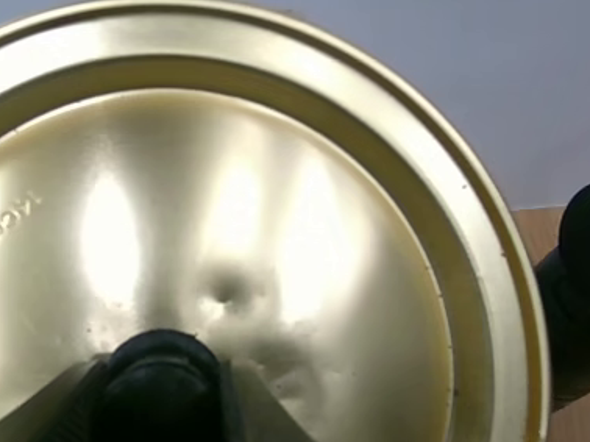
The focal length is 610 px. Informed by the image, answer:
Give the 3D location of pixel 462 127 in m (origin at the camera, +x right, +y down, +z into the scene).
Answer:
(0.137, -0.077, 0.519)

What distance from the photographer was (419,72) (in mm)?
478

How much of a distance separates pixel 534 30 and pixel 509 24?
0.061ft

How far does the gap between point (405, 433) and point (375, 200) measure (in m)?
0.055

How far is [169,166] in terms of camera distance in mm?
141

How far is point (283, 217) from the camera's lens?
144 millimetres

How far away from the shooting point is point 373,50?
0.465 metres

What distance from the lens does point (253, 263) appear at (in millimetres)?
142

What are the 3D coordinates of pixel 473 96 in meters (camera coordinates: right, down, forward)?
(0.138, -0.097, 0.492)

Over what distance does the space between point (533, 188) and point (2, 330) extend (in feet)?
1.715

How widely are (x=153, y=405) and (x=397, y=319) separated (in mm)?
63

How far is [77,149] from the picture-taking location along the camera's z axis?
5.41 inches

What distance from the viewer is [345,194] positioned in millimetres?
147

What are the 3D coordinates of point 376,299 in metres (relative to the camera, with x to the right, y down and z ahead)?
(0.019, 0.018, 0.146)

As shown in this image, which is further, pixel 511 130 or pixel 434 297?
pixel 511 130

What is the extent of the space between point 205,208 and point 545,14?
371 mm

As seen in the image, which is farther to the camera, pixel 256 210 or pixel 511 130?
pixel 511 130

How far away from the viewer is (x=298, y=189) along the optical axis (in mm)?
145

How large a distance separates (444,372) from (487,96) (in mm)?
386

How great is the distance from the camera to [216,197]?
0.142 metres
